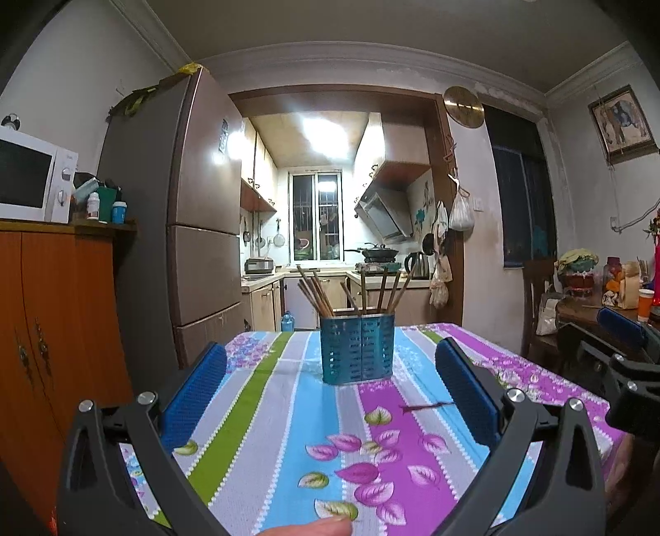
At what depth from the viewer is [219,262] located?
103.2 centimetres

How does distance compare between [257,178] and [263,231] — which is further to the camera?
[263,231]

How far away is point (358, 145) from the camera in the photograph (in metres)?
2.753

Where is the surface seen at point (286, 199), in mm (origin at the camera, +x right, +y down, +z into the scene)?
(-632, -1053, 3499)

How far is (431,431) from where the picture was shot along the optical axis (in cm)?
28.7

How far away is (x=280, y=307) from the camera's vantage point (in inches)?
106.61

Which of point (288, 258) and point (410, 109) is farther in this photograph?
point (288, 258)

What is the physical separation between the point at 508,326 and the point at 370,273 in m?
1.255

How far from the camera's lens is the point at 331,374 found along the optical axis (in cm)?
46.5

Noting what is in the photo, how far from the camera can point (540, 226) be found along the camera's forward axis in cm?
154.1

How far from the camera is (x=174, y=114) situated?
70.3 cm

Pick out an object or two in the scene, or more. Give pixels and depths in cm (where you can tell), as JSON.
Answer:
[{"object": "microwave", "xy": [33, 182]}, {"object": "fridge", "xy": [198, 248], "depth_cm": 85.8}, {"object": "blue perforated utensil holder", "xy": [357, 349], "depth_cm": 46.2}, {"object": "striped floral tablecloth", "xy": [289, 421], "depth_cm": 34.0}, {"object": "orange cabinet", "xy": [54, 313]}]

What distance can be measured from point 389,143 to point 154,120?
1510 millimetres

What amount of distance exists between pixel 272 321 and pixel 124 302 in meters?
1.589

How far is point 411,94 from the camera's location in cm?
133.6

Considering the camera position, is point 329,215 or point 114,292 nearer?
point 114,292

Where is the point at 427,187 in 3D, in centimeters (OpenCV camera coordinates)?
(76.5, -67.3, 183.0)

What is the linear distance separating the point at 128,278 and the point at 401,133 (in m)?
1.892
